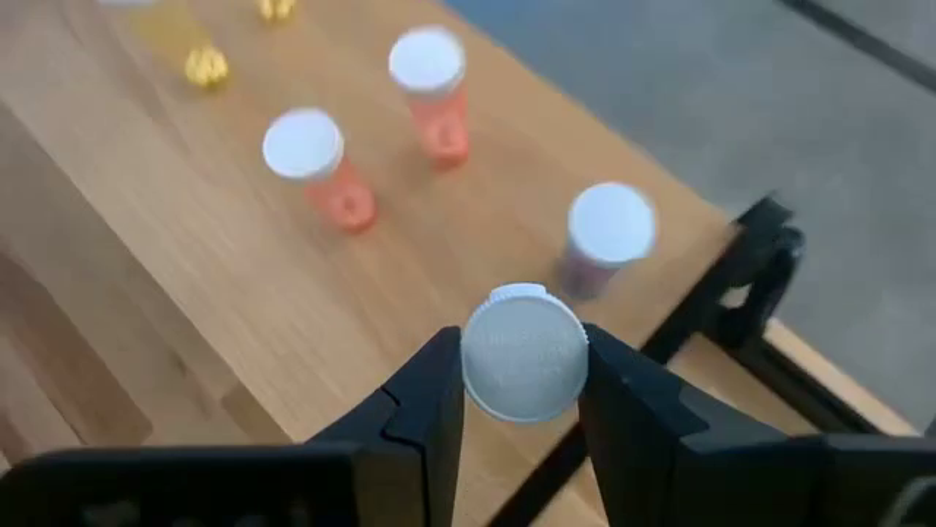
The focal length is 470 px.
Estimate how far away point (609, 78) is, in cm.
125.2
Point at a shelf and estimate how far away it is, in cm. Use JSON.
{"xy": [192, 278], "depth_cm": 21.3}
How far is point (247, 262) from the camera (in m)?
0.21
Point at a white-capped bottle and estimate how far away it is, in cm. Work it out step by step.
Position in the image: (522, 353)
Endpoints: (461, 352), (588, 352)
Size in the image = 588 - 461 = 127 px
Physical size ≈ 2.5 cm
Depth = focal length * physical size / size in the image = 470 * 2.5 / 127 = 9.3 cm
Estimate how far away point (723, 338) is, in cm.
32.6
